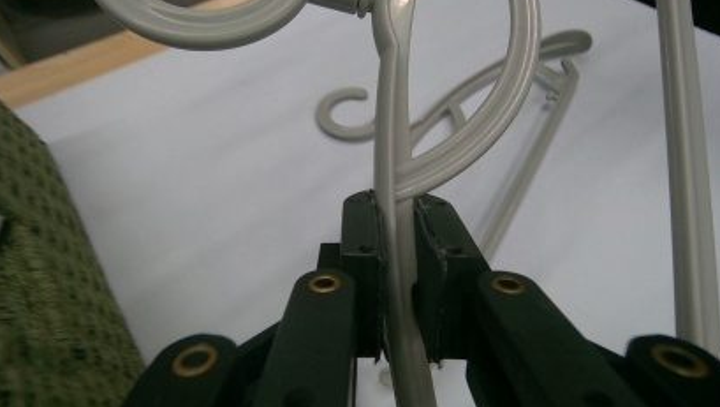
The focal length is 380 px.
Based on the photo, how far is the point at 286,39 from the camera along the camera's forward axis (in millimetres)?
397

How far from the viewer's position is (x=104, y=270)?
252 mm

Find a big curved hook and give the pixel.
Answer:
(210, 13)

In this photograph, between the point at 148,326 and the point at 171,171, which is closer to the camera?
the point at 148,326

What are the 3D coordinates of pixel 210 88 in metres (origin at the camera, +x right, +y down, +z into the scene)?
(-0.141, -0.107, 0.354)

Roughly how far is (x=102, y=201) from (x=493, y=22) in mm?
424

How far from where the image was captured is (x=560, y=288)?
256 mm

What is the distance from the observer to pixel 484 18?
43.1 cm

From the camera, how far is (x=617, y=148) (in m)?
0.326

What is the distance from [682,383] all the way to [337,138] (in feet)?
0.945

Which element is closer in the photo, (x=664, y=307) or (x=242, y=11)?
(x=242, y=11)

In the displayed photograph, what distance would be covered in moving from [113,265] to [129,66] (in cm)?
21.8

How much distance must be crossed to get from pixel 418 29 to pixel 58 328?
401 mm

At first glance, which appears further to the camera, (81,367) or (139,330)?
(139,330)

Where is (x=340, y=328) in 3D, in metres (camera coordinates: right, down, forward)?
(-0.003, 0.020, 0.060)

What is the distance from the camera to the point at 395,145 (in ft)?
0.322

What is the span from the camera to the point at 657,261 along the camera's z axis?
269 mm

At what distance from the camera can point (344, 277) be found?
0.073m
